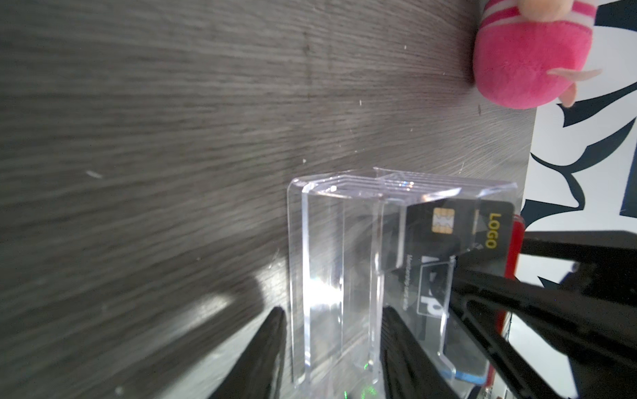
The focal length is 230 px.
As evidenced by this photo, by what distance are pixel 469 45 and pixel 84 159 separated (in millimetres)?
260

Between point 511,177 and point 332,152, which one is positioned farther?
point 511,177

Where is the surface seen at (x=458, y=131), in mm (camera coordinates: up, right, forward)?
(59, 130, 206)

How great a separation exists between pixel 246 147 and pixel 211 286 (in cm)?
5.1

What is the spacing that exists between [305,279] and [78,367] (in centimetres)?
7.8

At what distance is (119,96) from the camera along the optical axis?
0.065 meters

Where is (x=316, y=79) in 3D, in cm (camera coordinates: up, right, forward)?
(5.0, -0.1, 10.1)

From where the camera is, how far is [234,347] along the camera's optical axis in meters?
0.102

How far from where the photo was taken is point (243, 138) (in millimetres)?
87

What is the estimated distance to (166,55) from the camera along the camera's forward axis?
0.069m

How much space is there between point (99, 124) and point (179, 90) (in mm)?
22

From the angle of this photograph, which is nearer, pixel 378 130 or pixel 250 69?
pixel 250 69

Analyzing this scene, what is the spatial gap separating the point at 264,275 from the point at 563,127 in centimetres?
62.7

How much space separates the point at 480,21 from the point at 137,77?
267 millimetres

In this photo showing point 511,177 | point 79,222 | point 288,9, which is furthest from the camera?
point 511,177

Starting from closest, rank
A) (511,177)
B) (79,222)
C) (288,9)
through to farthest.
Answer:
(79,222), (288,9), (511,177)

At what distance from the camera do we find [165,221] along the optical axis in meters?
0.077

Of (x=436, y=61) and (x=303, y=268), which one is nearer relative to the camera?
(x=303, y=268)

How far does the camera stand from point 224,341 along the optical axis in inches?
3.86

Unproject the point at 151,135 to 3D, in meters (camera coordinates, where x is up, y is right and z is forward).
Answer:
(0.018, -0.050, 0.070)

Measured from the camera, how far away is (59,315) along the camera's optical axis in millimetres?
66

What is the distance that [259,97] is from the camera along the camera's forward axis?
0.088 meters

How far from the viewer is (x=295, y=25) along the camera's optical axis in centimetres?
9.1
